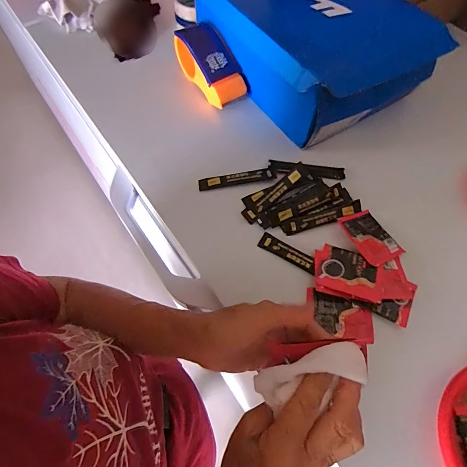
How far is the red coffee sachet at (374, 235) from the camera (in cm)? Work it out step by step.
Edges: (348, 215), (389, 261)
True size: about 8.3 cm
Size in the image = sqrt((389 - 348)^2 + (261 - 215)^2) = 62 px
Focal length: about 340 px
Depth = focal length * true size / size in the image = 340 * 8.3 / 62 = 45.5 cm
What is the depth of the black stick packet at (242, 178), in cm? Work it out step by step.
Edges: (198, 186), (275, 172)
True size: about 11.8 cm
Size in the image = sqrt((275 - 198)^2 + (186 - 172)^2) = 78 px
Depth = focal length * true size / size in the image = 340 * 11.8 / 78 = 51.4 cm
